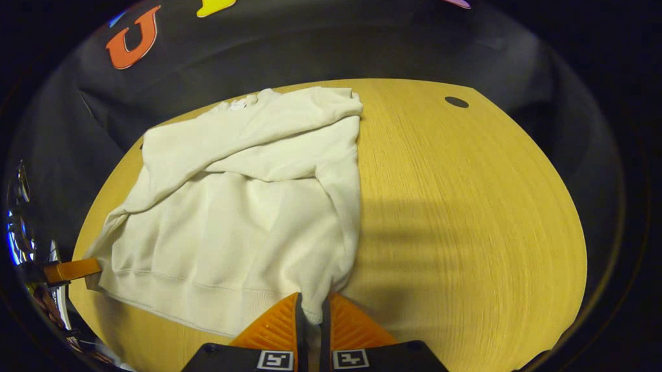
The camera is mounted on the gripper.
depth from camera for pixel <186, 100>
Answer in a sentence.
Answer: The depth is 49.7 cm.
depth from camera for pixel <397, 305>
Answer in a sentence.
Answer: The depth is 13.8 cm.
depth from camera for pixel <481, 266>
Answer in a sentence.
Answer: The depth is 14.8 cm.
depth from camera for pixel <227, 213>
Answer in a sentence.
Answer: The depth is 19.9 cm.
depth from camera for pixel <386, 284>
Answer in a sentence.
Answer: The depth is 15.3 cm.
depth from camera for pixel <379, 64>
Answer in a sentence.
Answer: The depth is 44.0 cm.
